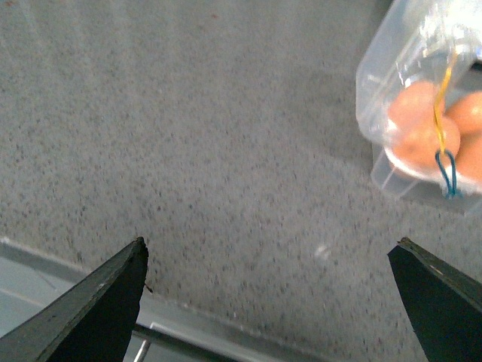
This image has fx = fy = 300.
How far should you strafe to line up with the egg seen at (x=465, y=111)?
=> Right by 16.1 centimetres
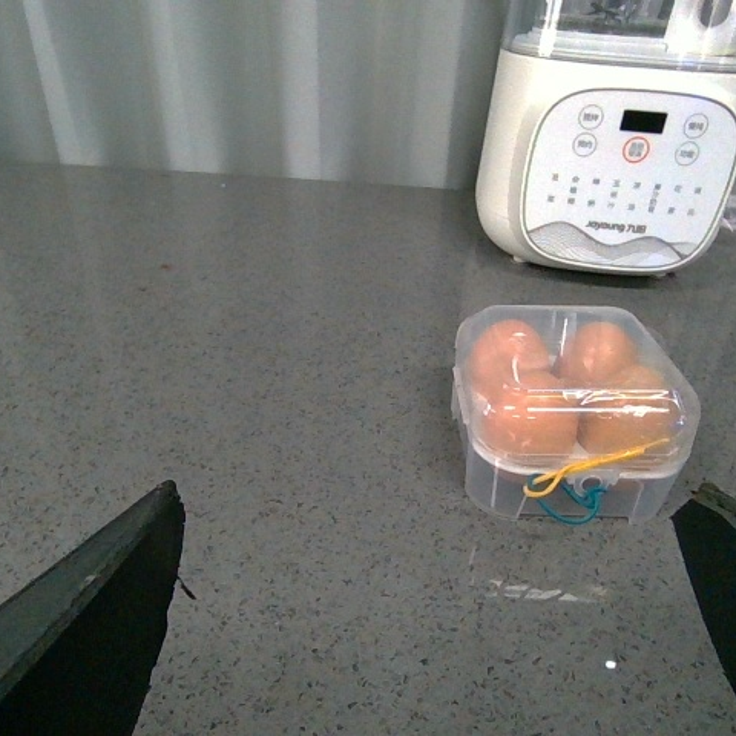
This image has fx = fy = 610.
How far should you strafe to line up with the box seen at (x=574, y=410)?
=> Right by 7.5 centimetres
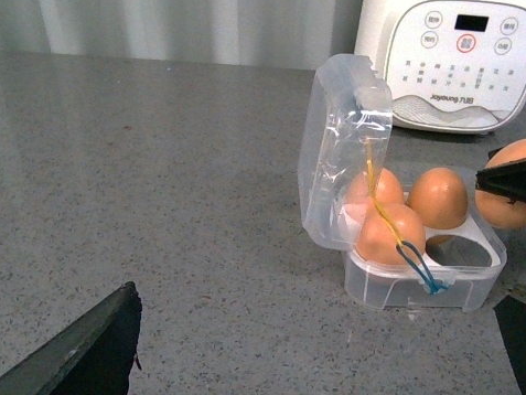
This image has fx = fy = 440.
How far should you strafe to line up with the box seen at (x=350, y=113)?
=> Right by 2.6 centimetres
